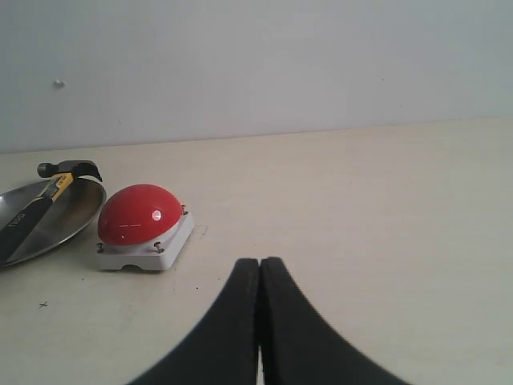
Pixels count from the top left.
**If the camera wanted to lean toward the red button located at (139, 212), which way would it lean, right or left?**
left

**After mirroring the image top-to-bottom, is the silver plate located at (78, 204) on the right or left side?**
left

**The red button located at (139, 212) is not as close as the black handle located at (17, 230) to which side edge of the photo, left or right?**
left

